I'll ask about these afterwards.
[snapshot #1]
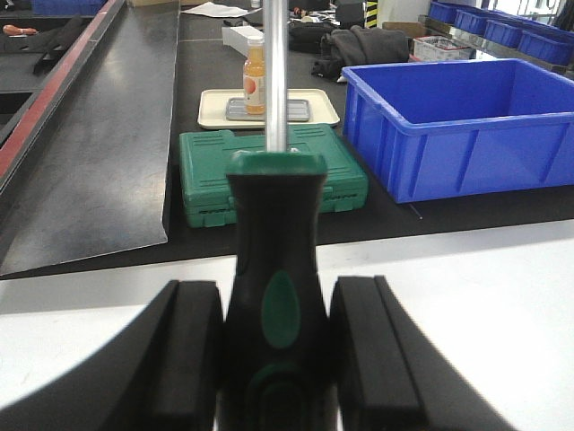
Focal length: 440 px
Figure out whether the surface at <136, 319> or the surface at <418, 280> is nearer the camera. the surface at <136, 319>
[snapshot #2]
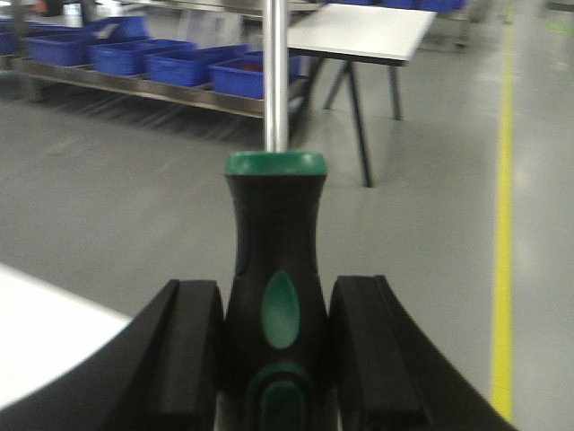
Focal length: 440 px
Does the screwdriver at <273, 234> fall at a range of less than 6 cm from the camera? no
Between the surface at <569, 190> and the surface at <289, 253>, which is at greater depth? the surface at <569, 190>
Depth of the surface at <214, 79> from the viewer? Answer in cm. roughly 250.9 cm
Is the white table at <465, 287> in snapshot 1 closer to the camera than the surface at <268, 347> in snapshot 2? no
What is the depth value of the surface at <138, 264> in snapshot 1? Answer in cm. roughly 76.9 cm
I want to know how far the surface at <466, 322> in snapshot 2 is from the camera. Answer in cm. roughly 159.0 cm
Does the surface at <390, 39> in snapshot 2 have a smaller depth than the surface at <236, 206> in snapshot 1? no
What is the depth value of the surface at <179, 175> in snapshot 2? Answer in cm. roughly 244.2 cm
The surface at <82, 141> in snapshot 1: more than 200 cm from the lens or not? no
